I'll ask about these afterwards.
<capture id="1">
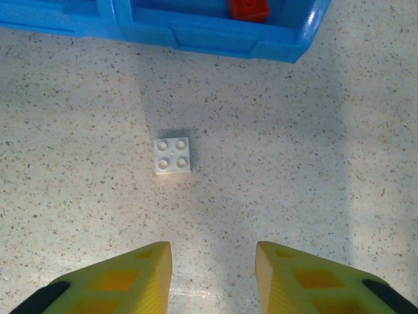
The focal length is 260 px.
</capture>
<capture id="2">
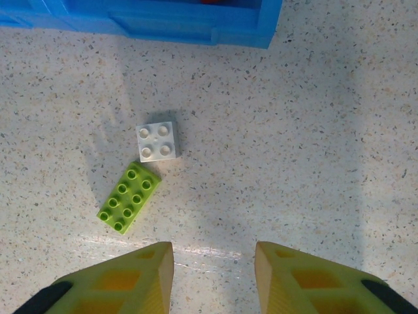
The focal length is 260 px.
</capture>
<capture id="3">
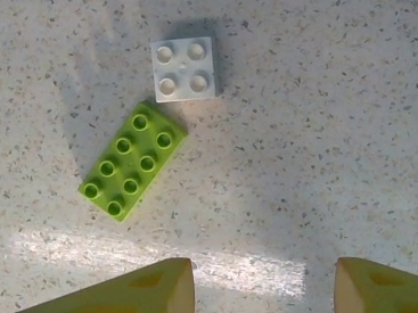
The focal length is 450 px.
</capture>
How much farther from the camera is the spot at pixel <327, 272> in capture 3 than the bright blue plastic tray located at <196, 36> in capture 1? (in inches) 2.0
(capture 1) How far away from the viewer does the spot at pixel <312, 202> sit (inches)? 10.0
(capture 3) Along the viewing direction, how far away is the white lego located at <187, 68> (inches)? 8.9
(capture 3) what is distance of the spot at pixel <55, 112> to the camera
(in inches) 10.4
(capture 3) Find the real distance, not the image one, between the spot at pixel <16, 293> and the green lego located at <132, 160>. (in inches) 4.6
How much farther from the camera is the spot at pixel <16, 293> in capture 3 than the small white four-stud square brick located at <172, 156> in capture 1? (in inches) 2.4
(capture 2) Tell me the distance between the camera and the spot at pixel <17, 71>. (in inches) 9.4
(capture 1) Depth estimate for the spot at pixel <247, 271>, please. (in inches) 9.8
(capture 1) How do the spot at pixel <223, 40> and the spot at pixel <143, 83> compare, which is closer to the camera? spot at pixel <223, 40>
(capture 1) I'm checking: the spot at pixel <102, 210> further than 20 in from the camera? no
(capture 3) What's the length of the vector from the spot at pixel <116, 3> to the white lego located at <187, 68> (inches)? 2.3
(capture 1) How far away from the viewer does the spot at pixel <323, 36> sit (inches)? 10.3
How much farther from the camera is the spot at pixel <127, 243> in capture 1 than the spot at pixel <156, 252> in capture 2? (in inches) 6.5
